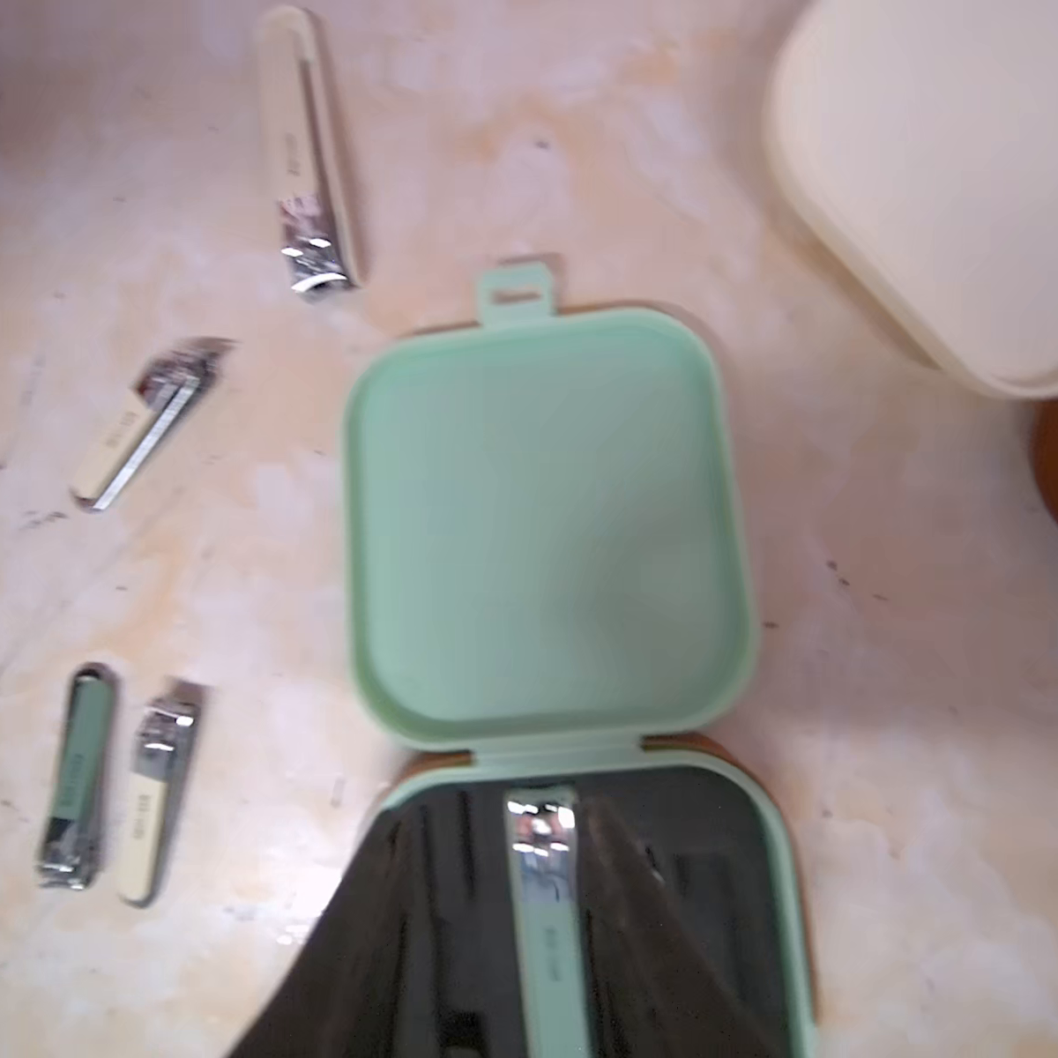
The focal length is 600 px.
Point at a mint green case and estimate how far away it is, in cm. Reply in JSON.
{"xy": [550, 607], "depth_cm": 17.3}
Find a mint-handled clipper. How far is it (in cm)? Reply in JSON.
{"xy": [68, 853], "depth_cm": 17.4}
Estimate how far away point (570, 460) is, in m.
0.176
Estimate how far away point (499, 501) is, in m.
0.177
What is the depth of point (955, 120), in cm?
17.6
